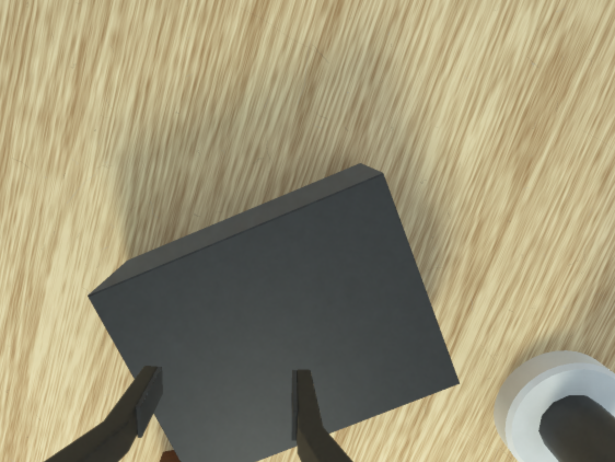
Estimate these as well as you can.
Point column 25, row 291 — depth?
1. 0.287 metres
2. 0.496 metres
1.
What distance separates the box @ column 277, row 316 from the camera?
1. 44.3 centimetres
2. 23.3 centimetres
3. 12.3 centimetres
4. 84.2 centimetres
2.
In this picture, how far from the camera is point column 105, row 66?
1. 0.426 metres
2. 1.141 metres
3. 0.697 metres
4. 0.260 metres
4.
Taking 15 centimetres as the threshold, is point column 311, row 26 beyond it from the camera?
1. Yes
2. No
1.
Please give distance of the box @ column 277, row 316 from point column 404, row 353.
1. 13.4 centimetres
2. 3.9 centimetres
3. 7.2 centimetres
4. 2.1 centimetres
3.
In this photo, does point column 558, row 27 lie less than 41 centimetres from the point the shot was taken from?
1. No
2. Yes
2.
